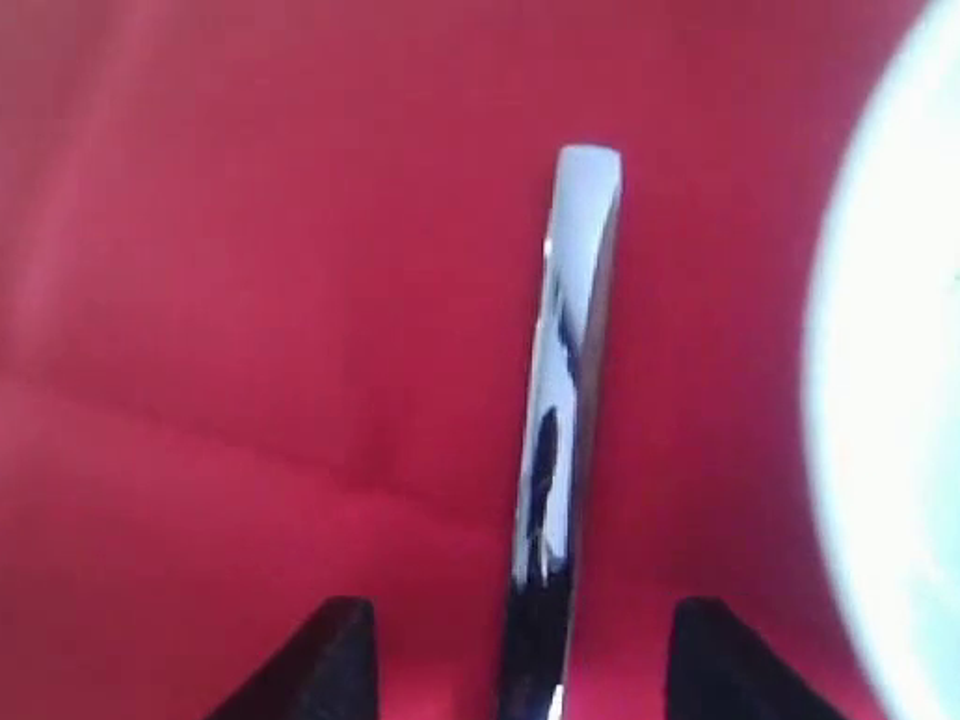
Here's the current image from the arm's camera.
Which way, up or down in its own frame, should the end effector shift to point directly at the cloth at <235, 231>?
up
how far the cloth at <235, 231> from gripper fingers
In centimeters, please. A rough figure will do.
8 cm
